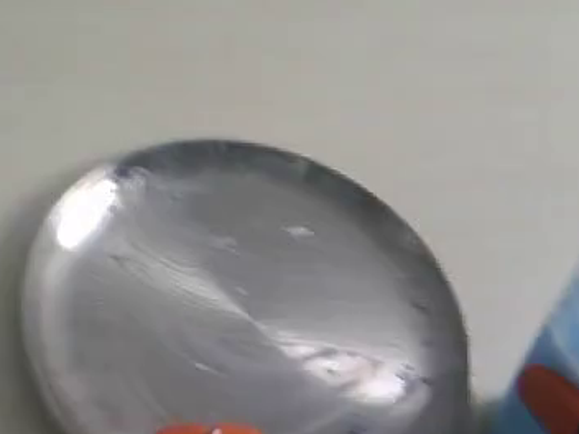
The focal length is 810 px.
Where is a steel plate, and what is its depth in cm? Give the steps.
Position in the image: (214, 281)
Edges: (25, 276), (465, 378)
Size in the image = sqrt((465 - 25)^2 + (378 - 276)^2) = 452 px
Real size: about 25.3 cm
Distance from the camera = focal length * real size / size in the image = 810 * 25.3 / 452 = 45.3 cm
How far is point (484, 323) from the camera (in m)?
0.511
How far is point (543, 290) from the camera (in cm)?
54.2
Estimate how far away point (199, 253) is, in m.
0.479
